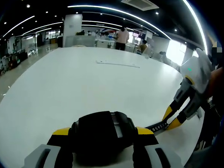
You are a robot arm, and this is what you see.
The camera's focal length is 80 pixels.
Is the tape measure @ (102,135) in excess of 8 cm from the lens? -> No
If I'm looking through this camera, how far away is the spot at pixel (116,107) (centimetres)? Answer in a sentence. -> Along the camera's viewing axis, the spot at pixel (116,107) is 19.8 cm out.
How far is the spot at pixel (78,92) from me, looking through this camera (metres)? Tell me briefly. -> The depth of the spot at pixel (78,92) is 0.216 m.
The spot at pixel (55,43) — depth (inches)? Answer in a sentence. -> From the lens, the spot at pixel (55,43) is about 158.6 in away.
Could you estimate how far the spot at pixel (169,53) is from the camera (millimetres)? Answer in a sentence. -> The spot at pixel (169,53) has a depth from the camera of 4330 mm.
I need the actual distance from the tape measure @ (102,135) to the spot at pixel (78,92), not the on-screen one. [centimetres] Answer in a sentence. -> Measured point to point, the tape measure @ (102,135) and the spot at pixel (78,92) are 18.0 cm apart.
